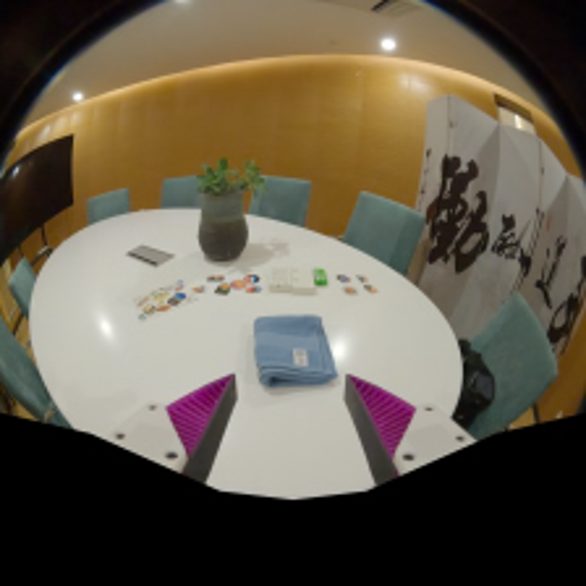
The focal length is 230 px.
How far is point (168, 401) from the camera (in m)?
0.388
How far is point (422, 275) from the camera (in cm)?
142.1
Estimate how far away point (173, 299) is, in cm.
66.5
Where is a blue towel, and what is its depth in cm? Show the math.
Location: (289, 351)
Edges: (255, 351), (328, 351)
Size in pixels = 328 - 255 = 73 px
True size ≈ 16.7 cm
Depth = focal length * true size / size in pixels = 230 * 16.7 / 73 = 52.6 cm
